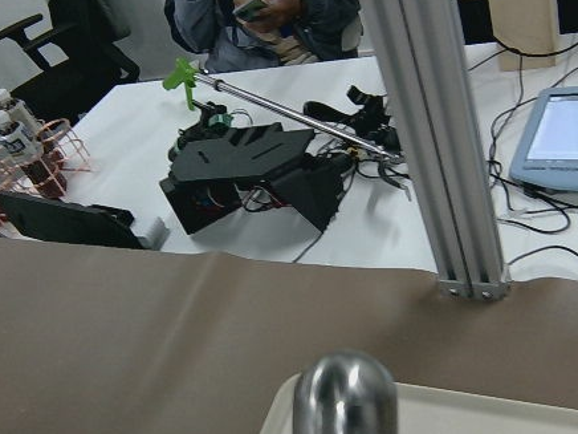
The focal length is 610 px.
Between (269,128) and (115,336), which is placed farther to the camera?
(269,128)

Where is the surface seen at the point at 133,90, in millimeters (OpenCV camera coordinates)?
(-420, -340, 1670)

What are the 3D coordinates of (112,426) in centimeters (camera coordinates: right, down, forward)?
(-19.7, 23.3, 67.6)

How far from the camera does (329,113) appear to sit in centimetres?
111.6

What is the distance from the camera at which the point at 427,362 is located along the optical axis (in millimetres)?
593

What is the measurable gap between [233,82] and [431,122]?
1032mm

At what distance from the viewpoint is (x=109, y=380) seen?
734 mm

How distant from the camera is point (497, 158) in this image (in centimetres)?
94.3

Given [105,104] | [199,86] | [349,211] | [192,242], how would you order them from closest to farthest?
1. [349,211]
2. [192,242]
3. [199,86]
4. [105,104]

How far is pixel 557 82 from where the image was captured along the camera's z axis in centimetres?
103.2

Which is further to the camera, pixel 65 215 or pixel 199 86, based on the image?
pixel 199 86

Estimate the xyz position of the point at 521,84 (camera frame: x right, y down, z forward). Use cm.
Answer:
(40.3, -23.0, 106.7)

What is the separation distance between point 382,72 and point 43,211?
2.519 feet

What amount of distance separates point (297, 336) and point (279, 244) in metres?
0.310

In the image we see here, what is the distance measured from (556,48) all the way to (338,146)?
414 millimetres

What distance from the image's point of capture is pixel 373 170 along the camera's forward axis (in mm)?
1032

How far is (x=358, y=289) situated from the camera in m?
0.697

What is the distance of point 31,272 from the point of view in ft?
3.196

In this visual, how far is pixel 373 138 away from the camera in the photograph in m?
1.015

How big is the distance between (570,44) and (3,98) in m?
1.128

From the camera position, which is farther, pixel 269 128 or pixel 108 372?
pixel 269 128

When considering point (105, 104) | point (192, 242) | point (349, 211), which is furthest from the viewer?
point (105, 104)

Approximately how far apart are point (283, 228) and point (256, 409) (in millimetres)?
418
